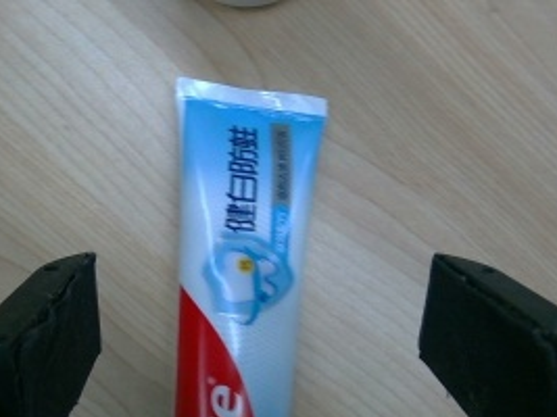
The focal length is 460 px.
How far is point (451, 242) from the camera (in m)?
0.18
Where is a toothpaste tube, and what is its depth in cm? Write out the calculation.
Location: (249, 130)
Opposite edges: (182, 289), (299, 292)
Size in pixels = √((299 - 182)² + (292 - 289)²) = 117 px
Actual size ≈ 4.0 cm
Depth = focal length · actual size / size in pixels = 460 · 4.0 / 117 = 15.7 cm
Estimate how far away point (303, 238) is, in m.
0.16
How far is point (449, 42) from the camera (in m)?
0.19
